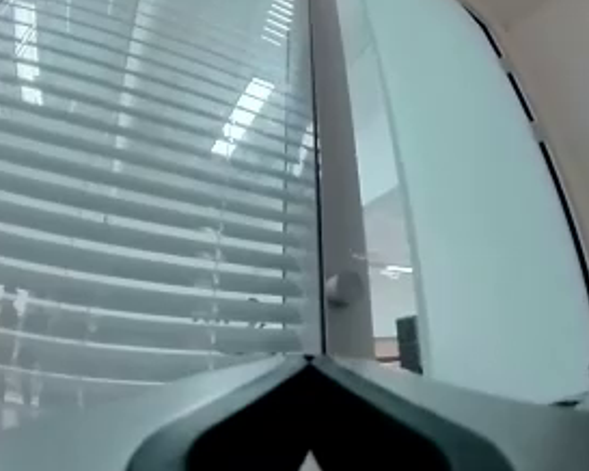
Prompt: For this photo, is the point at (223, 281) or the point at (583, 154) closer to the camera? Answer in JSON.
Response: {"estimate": "point at (223, 281)"}

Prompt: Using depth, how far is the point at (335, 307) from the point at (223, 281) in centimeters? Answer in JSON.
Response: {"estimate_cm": 9.7}

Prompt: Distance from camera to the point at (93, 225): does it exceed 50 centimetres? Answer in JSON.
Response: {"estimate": false}

